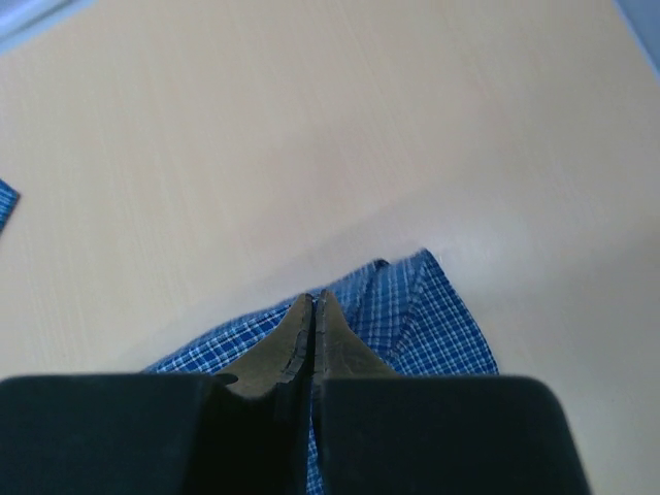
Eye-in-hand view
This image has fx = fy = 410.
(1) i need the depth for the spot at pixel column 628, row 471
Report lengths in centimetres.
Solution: About 22.5 centimetres.
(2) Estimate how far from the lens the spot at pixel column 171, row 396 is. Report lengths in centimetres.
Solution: About 3.3 centimetres.
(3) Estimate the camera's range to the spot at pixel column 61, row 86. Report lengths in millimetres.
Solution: About 363 millimetres.
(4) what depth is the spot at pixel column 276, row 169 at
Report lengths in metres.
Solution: About 0.302 metres.
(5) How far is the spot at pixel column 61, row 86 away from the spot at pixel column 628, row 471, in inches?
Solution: About 20.1 inches.
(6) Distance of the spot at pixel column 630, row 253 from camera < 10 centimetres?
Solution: No.
